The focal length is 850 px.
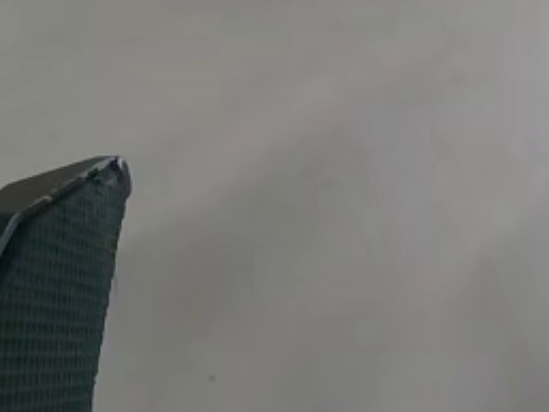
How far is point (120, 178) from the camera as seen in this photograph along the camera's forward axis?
0.337 feet

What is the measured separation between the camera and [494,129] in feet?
0.606

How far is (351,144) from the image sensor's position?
0.176 metres

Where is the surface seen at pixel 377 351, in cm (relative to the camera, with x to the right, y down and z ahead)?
(1.8, 2.4, 14.6)

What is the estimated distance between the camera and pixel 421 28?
202 millimetres

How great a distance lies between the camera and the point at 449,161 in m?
0.177

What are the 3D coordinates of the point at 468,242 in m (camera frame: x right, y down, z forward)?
(0.038, 0.007, 0.163)

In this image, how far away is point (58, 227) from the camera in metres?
0.083

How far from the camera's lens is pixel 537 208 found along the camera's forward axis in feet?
0.560

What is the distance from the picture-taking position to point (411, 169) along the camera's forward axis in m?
0.174

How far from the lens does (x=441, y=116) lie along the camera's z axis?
0.607 feet

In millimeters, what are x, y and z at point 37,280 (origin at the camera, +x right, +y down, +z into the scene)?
(-21, 6, 79)

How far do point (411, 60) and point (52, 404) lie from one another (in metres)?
0.135
